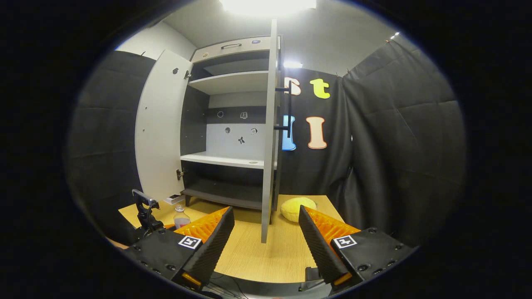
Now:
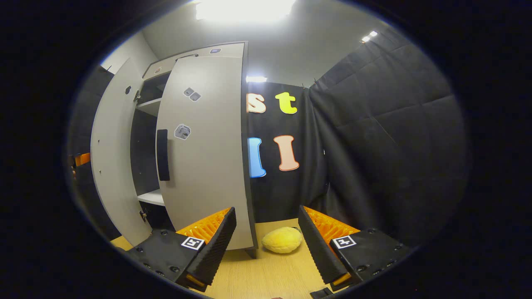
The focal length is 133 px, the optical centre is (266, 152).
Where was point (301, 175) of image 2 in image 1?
[327, 155]
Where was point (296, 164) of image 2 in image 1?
[324, 144]
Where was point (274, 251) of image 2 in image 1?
[288, 219]
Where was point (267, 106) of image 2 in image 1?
[302, 90]
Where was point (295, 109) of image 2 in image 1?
[328, 95]
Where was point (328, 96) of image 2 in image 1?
[358, 85]
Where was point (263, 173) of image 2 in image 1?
[293, 147]
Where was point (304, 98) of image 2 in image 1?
[337, 85]
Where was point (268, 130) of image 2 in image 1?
[301, 110]
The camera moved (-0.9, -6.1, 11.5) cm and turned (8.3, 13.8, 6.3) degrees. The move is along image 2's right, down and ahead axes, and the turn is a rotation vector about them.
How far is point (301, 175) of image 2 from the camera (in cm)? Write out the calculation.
Match in image 1: (327, 155)
Lens distortion: small
With the camera's turn undone = (327, 155) rotated by (-8.3, -13.8, -6.3) degrees = (293, 169)
Disparity in x = 293 - 301 = -8 px, too small to triangulate
Estimated depth ~ 103.6 cm
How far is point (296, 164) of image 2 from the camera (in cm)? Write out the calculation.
Match in image 1: (324, 144)
Lens distortion: small
With the camera's turn undone = (324, 144) rotated by (-8.3, -13.8, -6.3) degrees = (289, 159)
Disparity in x = 289 - 296 = -7 px, too small to triangulate
Estimated depth ~ 102.7 cm
